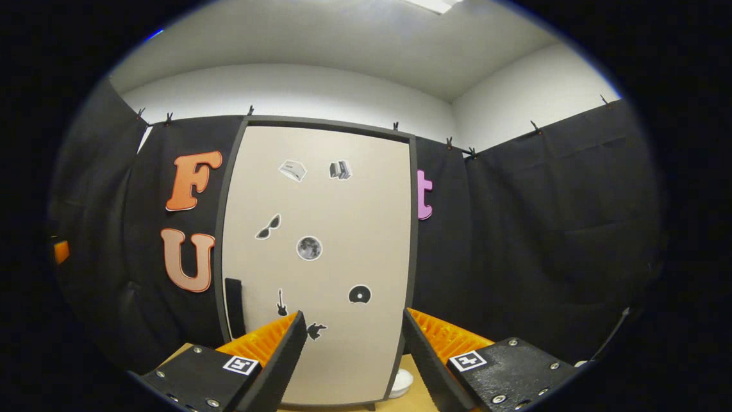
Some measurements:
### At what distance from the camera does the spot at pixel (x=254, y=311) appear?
305 millimeters

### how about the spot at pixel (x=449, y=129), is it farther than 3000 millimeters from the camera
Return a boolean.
false

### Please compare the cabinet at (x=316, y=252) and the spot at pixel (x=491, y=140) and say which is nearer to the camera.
the cabinet at (x=316, y=252)

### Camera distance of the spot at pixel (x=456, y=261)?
1069 millimeters

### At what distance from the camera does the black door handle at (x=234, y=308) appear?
291 millimeters

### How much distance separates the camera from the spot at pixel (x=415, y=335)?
106 millimeters

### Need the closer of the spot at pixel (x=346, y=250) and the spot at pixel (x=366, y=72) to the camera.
the spot at pixel (x=346, y=250)

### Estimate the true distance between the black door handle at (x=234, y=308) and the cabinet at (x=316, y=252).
216 millimeters

